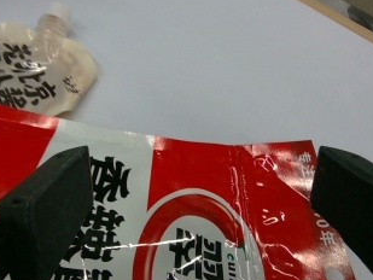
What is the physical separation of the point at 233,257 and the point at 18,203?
105mm

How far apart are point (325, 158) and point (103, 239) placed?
0.333 ft

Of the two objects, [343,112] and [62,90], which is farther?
[343,112]

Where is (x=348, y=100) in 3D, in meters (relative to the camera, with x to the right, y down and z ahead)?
(0.148, -0.036, 0.243)

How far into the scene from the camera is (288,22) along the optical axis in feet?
0.993

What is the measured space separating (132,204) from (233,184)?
0.060 meters

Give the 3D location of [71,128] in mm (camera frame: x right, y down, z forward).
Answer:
(-67, -7, 151)

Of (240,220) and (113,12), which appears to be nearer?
(240,220)

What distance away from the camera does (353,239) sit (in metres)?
0.079

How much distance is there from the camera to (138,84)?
0.193m

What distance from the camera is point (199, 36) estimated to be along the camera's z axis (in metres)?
0.246

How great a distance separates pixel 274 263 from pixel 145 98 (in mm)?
130

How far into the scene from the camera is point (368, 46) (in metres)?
0.313

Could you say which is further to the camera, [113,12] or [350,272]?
[113,12]

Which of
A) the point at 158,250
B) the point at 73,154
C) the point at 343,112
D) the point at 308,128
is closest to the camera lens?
the point at 73,154

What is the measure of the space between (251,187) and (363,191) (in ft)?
0.272

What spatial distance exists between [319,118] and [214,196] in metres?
0.126

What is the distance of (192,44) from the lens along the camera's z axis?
237 millimetres

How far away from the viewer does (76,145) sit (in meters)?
0.144

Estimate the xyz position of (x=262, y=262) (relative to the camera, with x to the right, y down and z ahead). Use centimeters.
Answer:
(3.8, 6.1, 13.1)

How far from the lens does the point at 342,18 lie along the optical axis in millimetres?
389

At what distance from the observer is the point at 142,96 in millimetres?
187

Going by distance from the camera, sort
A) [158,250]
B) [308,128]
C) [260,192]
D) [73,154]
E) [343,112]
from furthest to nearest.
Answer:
[343,112], [308,128], [260,192], [158,250], [73,154]
